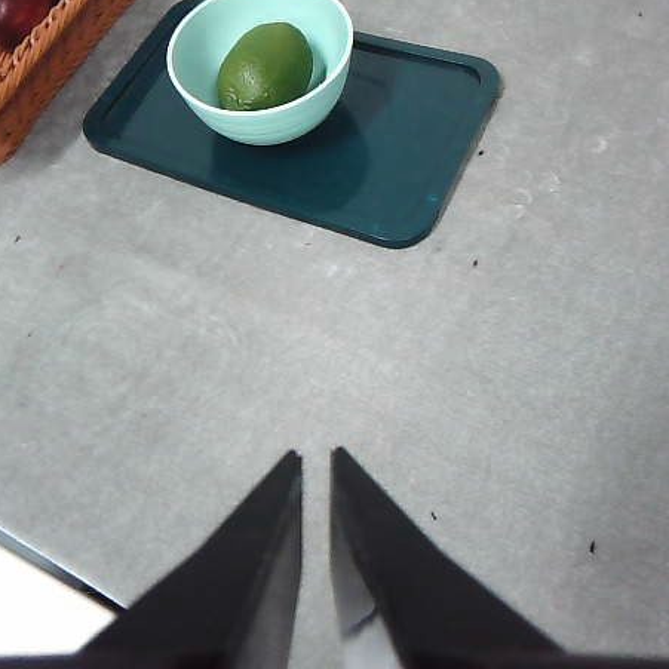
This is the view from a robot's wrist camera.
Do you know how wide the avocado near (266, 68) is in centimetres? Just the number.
5.7
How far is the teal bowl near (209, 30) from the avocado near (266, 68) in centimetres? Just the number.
5.8
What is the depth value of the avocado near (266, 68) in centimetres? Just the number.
41.0
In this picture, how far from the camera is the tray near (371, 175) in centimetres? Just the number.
43.6
